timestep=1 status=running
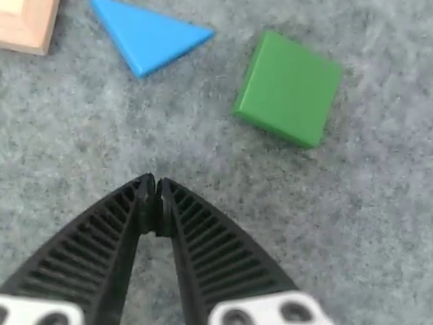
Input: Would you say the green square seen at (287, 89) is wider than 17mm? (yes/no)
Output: yes
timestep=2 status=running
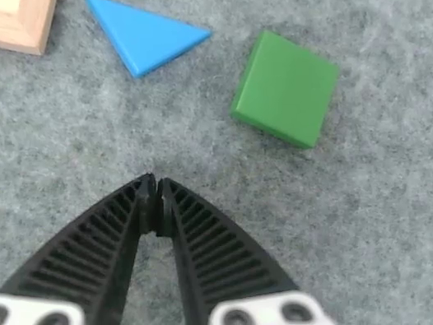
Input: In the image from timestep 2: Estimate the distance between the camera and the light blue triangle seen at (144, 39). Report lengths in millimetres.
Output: 135mm
